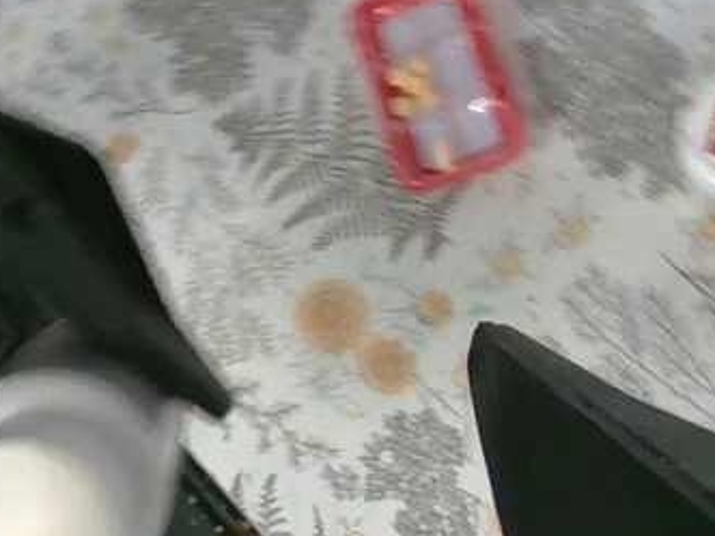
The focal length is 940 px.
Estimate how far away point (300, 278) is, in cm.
51.8
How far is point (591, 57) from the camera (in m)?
0.463
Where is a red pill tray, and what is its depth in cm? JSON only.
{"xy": [418, 22], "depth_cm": 50.0}
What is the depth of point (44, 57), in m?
0.624
